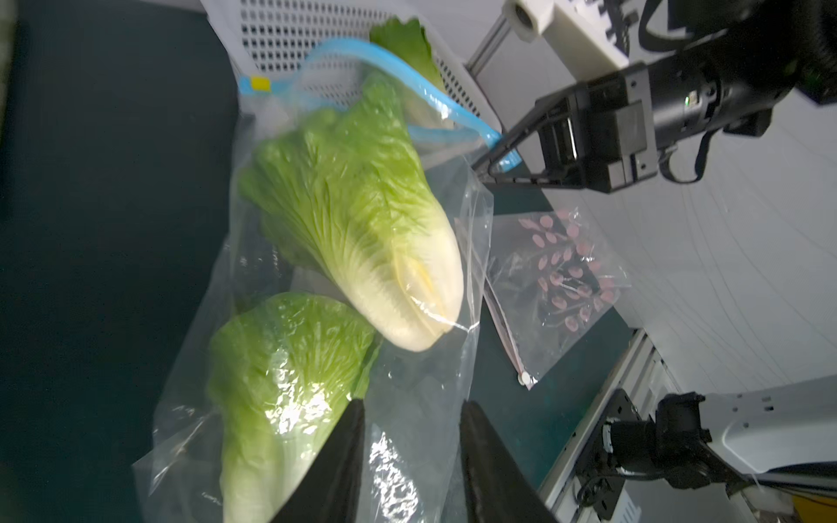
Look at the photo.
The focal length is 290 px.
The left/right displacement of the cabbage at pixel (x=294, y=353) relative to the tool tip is 2.4 inches left.
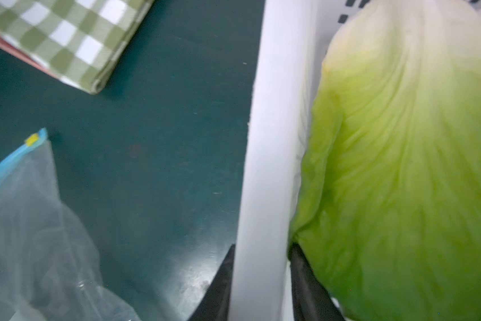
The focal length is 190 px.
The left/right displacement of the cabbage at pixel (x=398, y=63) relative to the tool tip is 2.5 inches right.
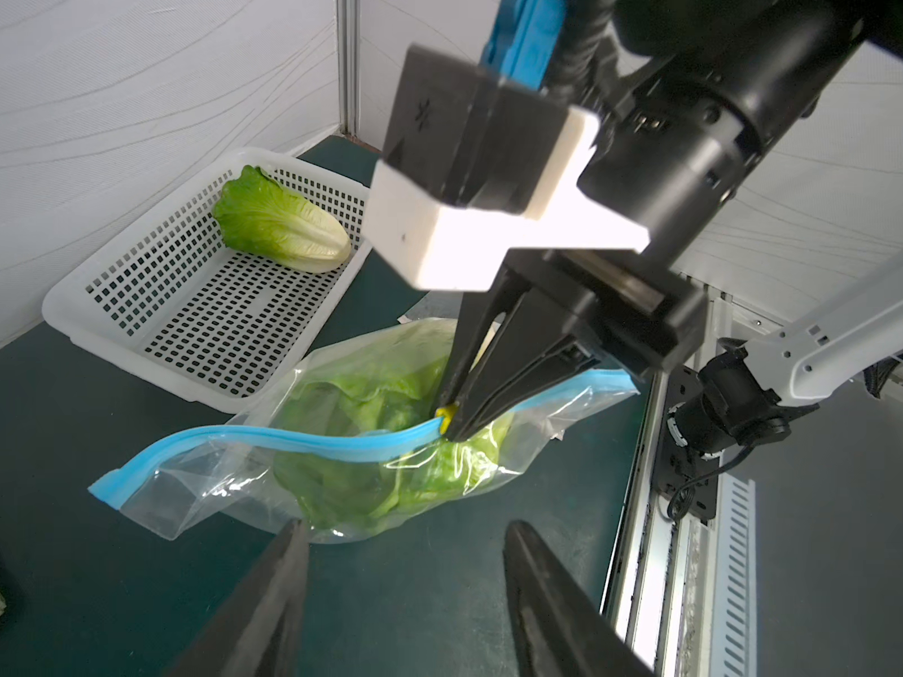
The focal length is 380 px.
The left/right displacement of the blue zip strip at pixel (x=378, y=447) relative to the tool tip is 0.5 inches left.
